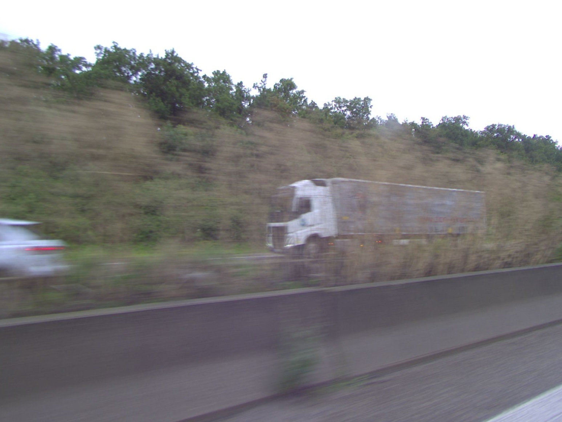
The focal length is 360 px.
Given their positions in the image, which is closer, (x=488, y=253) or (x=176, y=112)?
(x=176, y=112)

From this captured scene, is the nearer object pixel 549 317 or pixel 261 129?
pixel 261 129

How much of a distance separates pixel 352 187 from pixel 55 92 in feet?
11.0

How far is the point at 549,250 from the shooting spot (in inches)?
260

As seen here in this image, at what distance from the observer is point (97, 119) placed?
294cm

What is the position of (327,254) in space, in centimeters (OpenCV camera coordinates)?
(53, 47, 406)

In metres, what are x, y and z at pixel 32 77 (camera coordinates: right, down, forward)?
(-1.74, -0.89, 2.48)

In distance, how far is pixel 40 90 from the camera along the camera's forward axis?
262cm

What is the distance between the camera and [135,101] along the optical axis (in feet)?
9.50

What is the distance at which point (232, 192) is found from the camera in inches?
147

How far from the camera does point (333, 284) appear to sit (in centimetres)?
422

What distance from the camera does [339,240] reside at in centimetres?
496

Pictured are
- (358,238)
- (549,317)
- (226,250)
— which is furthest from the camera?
(549,317)

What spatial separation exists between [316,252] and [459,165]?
117 inches

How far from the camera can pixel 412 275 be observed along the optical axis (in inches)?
178

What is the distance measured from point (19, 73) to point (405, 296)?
4122mm

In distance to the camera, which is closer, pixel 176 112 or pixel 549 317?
pixel 176 112

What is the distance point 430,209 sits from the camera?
502 cm

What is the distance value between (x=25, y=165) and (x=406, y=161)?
372 centimetres

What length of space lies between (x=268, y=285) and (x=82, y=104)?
2.46 metres

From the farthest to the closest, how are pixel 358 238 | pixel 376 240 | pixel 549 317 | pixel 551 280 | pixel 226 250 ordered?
pixel 551 280, pixel 549 317, pixel 376 240, pixel 358 238, pixel 226 250

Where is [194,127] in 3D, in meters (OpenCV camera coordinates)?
(-0.79, -0.73, 3.25)

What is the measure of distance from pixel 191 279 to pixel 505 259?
15.9 feet
